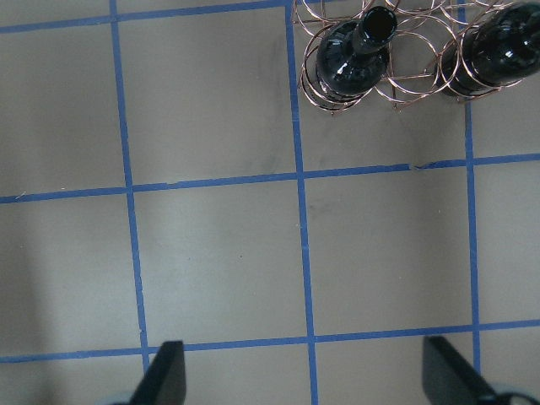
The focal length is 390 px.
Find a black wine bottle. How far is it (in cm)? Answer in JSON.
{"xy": [351, 63], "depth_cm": 36.0}
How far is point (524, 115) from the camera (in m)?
0.538
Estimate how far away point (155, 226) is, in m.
0.559
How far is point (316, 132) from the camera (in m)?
0.545
